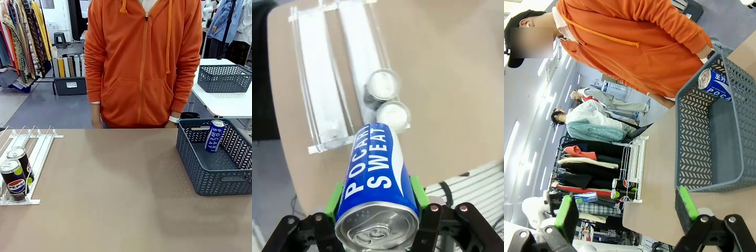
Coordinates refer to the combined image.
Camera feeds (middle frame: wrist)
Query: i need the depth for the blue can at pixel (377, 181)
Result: 11.3 cm.
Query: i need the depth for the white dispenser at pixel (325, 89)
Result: 43.5 cm.
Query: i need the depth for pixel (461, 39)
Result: 48.8 cm.
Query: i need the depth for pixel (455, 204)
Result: 61.1 cm.
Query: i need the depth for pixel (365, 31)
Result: 45.0 cm.
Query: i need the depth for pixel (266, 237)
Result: 120.2 cm.
